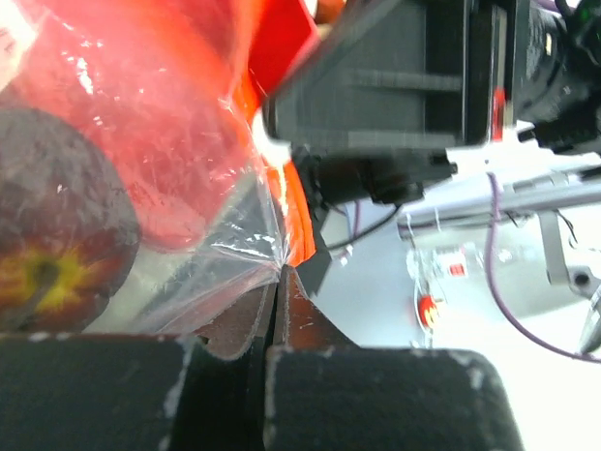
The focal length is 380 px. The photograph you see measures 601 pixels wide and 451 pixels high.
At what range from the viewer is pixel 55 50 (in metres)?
0.112

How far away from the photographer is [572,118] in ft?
0.756

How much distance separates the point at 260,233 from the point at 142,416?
0.081 metres

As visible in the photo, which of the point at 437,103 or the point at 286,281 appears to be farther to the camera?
the point at 437,103

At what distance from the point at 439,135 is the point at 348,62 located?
4.6 centimetres

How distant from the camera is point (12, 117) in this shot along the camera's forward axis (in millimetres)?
107

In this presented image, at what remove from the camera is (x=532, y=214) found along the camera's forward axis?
680mm

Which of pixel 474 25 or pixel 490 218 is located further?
pixel 490 218

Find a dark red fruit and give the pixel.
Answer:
(46, 244)

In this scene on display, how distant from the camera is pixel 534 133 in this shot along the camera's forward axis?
24.7cm

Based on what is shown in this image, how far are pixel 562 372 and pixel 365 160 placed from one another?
2.281ft

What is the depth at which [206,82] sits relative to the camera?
4.94 inches

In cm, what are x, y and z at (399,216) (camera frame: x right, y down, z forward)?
(20.1, -1.9, 77.4)

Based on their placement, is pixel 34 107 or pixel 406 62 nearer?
pixel 34 107

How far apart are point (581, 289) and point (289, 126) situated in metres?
0.782

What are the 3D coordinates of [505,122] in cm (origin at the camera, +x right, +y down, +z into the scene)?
(8.0, -4.0, 14.7)

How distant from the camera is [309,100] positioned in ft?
0.406

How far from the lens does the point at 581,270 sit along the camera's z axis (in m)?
0.690
